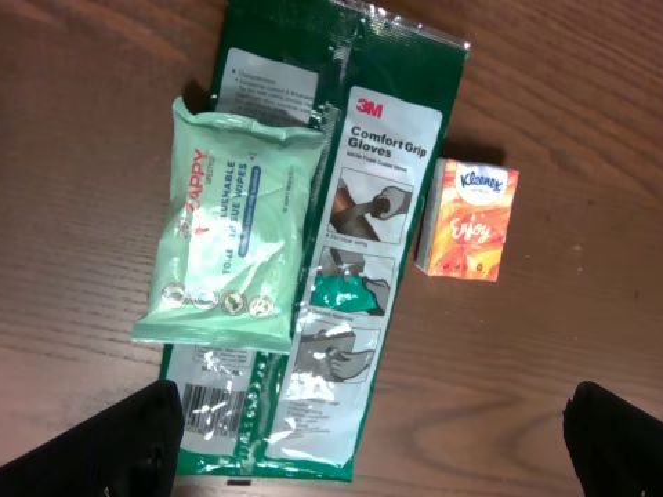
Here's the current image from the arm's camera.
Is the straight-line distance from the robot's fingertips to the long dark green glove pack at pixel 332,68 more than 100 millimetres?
Yes.
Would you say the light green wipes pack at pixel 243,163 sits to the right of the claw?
No.
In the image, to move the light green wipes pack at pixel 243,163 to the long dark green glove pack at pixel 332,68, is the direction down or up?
Up.
